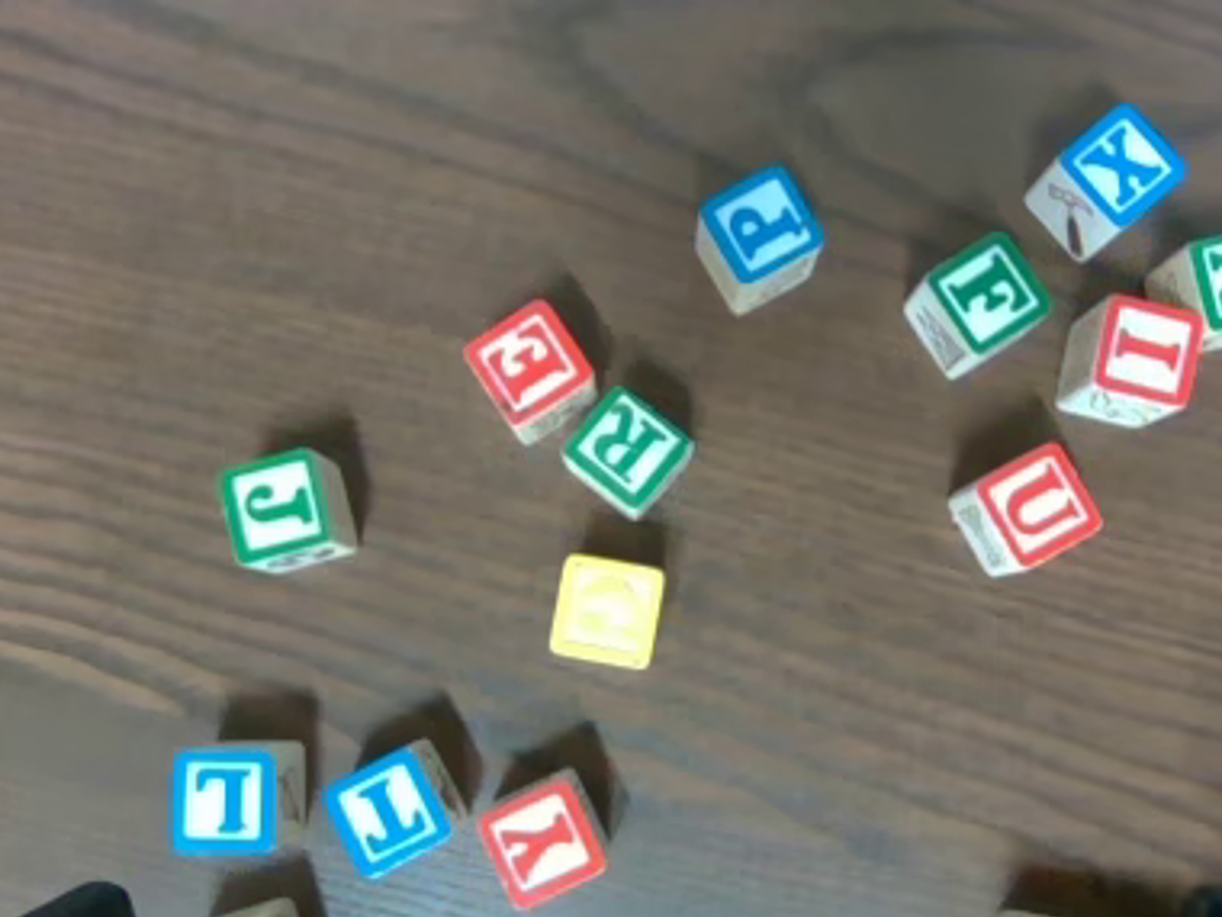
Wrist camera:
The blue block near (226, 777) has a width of 3 cm.
